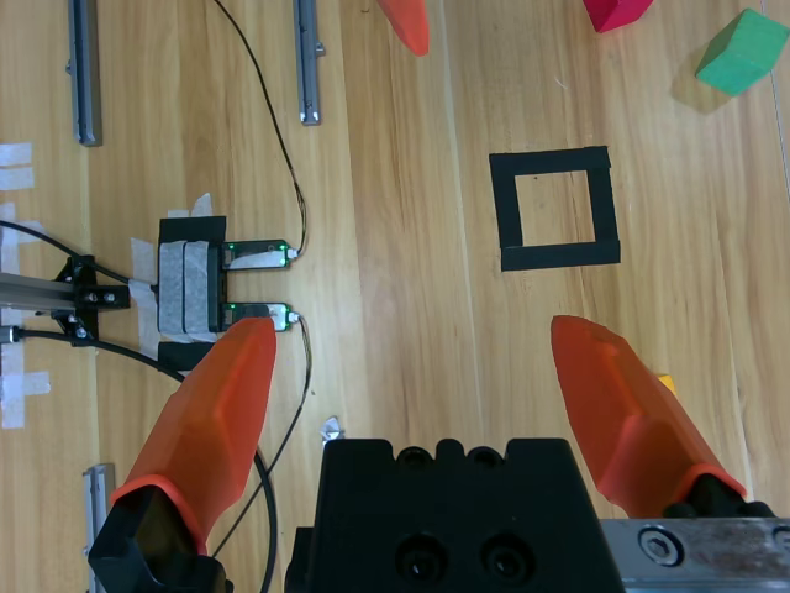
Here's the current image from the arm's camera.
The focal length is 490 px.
Suppose a toss meant for the teal-green cube located at x=742, y=54 hit the black tape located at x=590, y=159 instead. Did it go wide to the left or right of the target, as seen by the camera?
left
Imagine a barrier running down the right edge of the frame. Which would be nearer to it sideways, the teal-green cube located at x=742, y=54 or the black tape?
the teal-green cube
If a loop walks image rows from top to bottom, which of the black tape or the teal-green cube located at x=742, y=54 does it hit last?
the black tape
